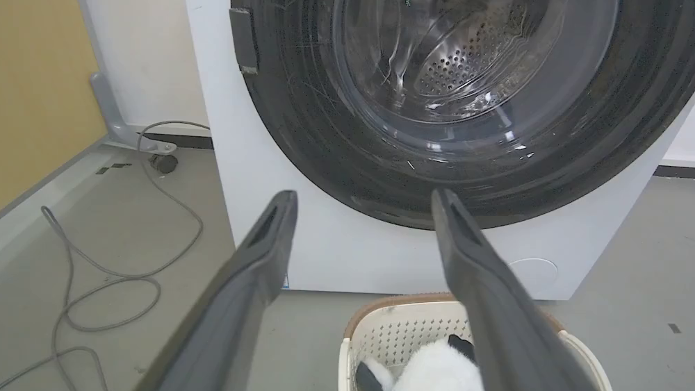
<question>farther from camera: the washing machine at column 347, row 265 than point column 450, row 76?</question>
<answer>yep</answer>
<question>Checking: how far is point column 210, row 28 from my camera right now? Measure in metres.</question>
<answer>~0.358 metres</answer>
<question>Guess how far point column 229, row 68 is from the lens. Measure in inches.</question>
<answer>~15.1 inches</answer>
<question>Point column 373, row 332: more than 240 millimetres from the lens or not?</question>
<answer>yep</answer>
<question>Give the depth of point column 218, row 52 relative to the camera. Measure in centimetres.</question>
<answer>~37.3 centimetres</answer>
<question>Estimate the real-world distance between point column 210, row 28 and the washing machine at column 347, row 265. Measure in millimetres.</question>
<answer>~396 millimetres</answer>
